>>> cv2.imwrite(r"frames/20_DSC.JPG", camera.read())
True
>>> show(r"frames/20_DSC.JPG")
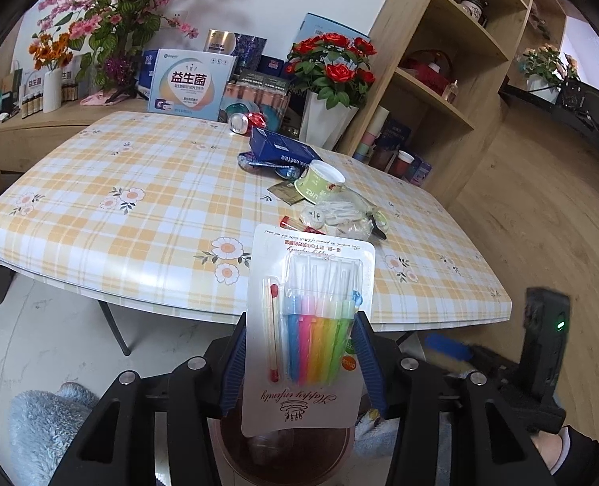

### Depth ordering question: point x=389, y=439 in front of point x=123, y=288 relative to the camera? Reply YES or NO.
NO

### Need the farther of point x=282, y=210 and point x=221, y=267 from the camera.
Point x=282, y=210, it's more distant.

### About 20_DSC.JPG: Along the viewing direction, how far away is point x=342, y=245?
Somewhere near 12.2 centimeters.

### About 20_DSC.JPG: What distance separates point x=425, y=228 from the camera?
Roughly 56.6 centimeters.

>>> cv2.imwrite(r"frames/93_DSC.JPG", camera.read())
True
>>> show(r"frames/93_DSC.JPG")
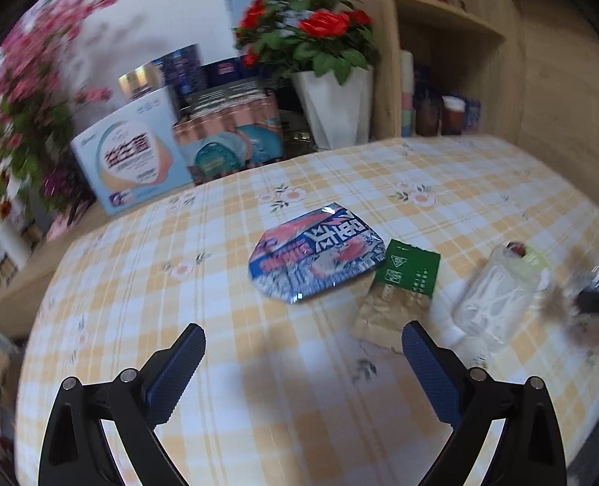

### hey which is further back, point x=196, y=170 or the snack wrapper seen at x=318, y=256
It would be point x=196, y=170.

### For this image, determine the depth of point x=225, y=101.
Somewhere near 47.6 centimeters.

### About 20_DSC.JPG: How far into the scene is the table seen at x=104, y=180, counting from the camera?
That's 28.5 centimeters.

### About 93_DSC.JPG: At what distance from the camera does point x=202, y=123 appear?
Looks like 37.6 centimeters.

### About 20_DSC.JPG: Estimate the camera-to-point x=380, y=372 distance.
6.8 centimeters from the camera.

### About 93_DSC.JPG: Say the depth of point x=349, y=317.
Point x=349, y=317 sits about 18.5 centimeters away.

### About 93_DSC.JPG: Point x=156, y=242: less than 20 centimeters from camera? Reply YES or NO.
NO

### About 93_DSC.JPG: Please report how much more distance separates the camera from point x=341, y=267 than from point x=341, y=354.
About 3.4 centimeters further away.

